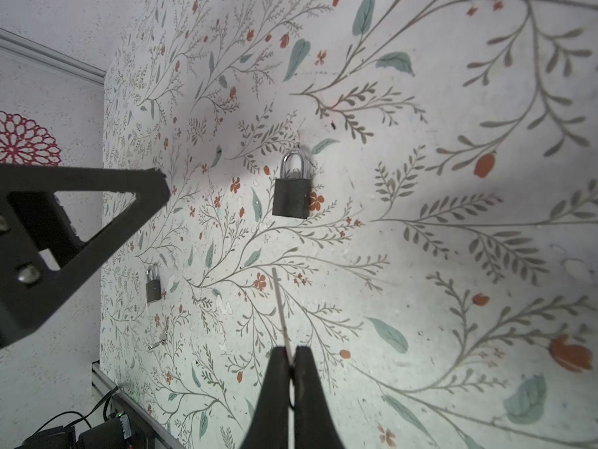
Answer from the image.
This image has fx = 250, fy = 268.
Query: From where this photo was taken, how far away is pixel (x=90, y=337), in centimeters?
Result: 63.5 cm from the camera.
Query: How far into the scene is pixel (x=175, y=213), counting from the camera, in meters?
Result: Roughly 0.345 m from the viewpoint.
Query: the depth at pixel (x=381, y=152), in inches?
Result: Estimated at 6.2 in.
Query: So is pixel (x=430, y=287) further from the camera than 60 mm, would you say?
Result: Yes
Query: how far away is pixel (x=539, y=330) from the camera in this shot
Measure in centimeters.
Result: The camera is 11.1 cm from pixel (x=539, y=330).
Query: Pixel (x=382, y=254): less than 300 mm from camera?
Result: Yes
